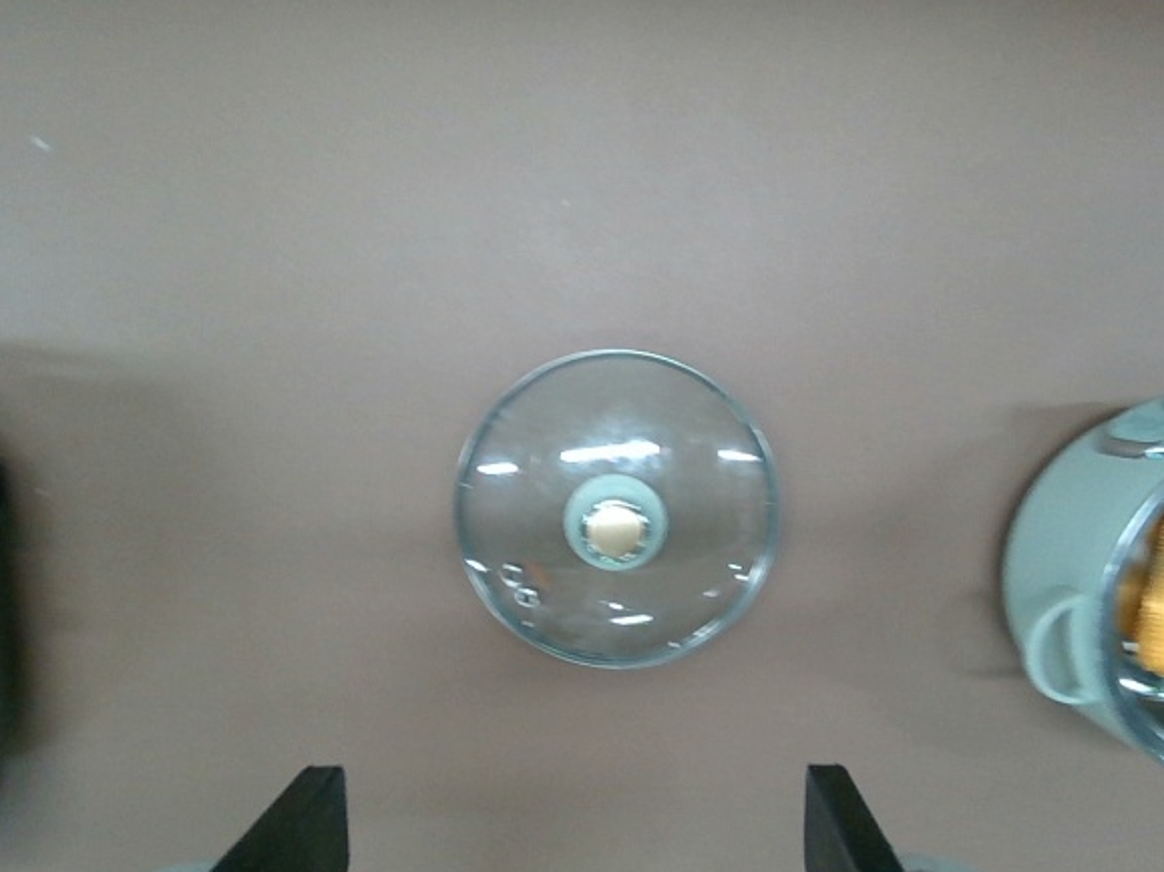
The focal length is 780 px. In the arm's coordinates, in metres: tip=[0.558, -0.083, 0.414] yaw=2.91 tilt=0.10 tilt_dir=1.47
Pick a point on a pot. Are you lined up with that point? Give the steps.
Pot: pixel (1056, 581)
Where the gripper would land: (605, 467)
Offset right in the image ≈ 0.293 m
Offset up in the image ≈ -0.067 m
Image right, in the arm's axes = (cos(yaw), sin(yaw)) = (cos(2.91), sin(2.91)) = (-0.973, 0.230)
Image up, in the arm's axes = (-sin(yaw), cos(yaw)) = (-0.230, -0.973)
Move = offset right × image right + offset up × image up = 0.293 × (-0.973, 0.230) + (-0.067) × (-0.230, -0.973) = (-0.270, 0.133) m
Goal = tip + move = (0.558, -0.083) + (-0.270, 0.133) = (0.288, 0.050) m
Length of the move = √((-0.270)² + 0.133²) = 0.301 m
Lined up (within 0.02 m)? 0.301 ≥ 0.02, so no
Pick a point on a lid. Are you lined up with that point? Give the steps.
Lid: pixel (616, 505)
Where the gripper would land: (605, 467)
Offset right in the image ≈ 0.006 m
Offset up in the image ≈ -0.023 m
Image right, in the arm's axes = (cos(yaw), sin(yaw)) = (cos(2.91), sin(2.91)) = (-0.973, 0.230)
Image up, in the arm's axes = (-sin(yaw), cos(yaw)) = (-0.230, -0.973)
Move = offset right × image right + offset up × image up = 0.006 × (-0.973, 0.230) + (-0.023) × (-0.230, -0.973) = (-0.001, 0.024) m
Goal = tip + move = (0.558, -0.083) + (-0.001, 0.024) = (0.557, -0.059) m
Length of the move = √((-0.001)² + 0.024²) = 0.024 m
Lined up (within 0.02 m)? 0.024 ≥ 0.02, so no
